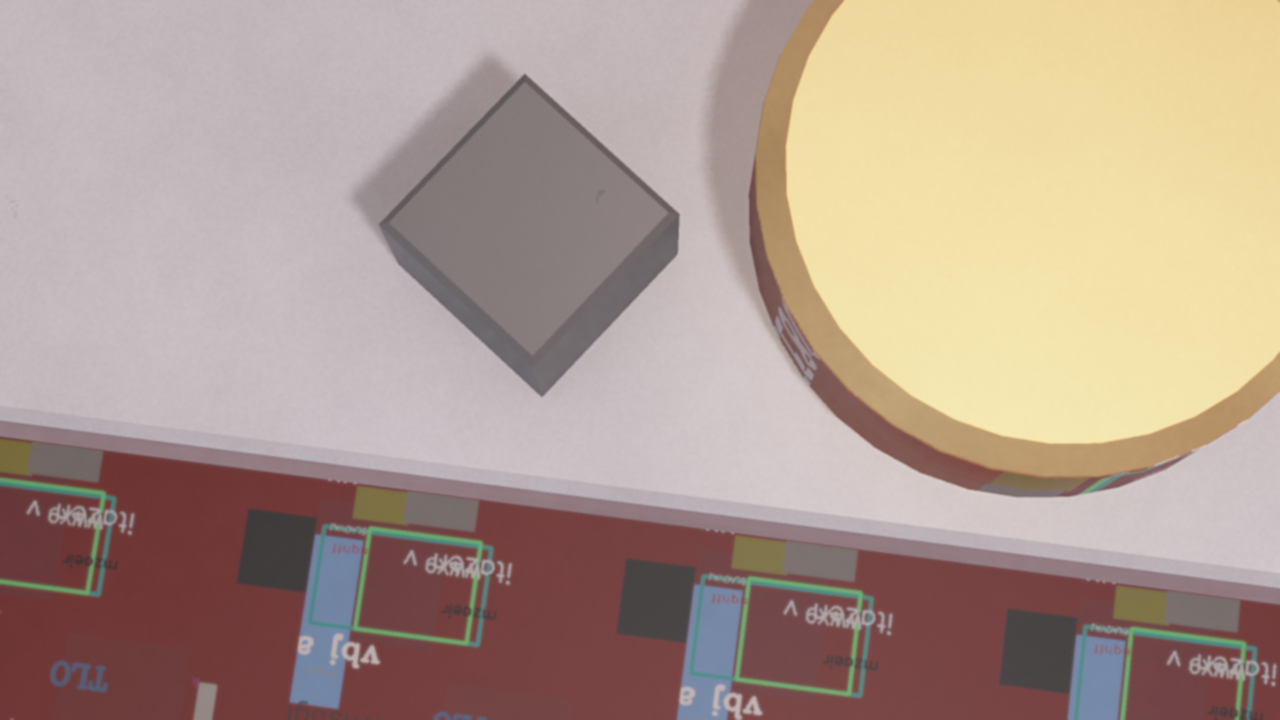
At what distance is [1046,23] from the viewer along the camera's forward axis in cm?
35.4

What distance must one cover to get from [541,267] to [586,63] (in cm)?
4.9

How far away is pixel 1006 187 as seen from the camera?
350mm

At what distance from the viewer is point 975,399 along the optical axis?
1.132 feet

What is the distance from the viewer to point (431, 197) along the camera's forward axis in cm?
35.7

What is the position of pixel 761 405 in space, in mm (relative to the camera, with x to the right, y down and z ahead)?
(18, 7, 382)

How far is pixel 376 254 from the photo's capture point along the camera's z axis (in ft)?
1.27

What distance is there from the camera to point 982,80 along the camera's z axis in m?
0.35

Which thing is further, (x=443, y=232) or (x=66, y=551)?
(x=66, y=551)

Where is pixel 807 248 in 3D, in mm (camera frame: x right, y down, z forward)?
(23, -15, 349)

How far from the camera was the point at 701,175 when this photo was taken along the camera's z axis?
0.39m

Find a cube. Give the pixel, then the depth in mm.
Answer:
(533, 234), 356 mm

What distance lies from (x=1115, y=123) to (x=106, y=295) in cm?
15.2

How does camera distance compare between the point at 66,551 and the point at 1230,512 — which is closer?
the point at 1230,512

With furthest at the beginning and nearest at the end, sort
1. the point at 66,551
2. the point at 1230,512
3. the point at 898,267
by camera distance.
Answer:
the point at 66,551, the point at 1230,512, the point at 898,267

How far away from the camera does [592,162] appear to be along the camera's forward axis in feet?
1.17

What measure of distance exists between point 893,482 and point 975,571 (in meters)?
0.66

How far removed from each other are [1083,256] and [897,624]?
69.3 centimetres
